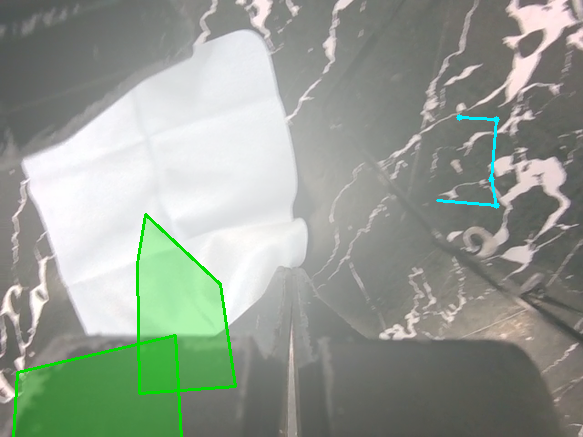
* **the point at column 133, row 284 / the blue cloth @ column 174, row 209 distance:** 2 inches.
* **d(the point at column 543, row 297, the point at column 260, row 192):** 5 inches.
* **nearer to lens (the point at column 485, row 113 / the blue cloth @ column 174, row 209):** The point at column 485, row 113.
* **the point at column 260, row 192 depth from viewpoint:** 6 inches.
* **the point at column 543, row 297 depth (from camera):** 5 inches.
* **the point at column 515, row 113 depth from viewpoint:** 5 inches.
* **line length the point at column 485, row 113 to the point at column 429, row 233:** 2 inches.
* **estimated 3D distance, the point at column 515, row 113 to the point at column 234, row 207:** 4 inches.
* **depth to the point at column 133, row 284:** 7 inches.
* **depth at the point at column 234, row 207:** 6 inches.
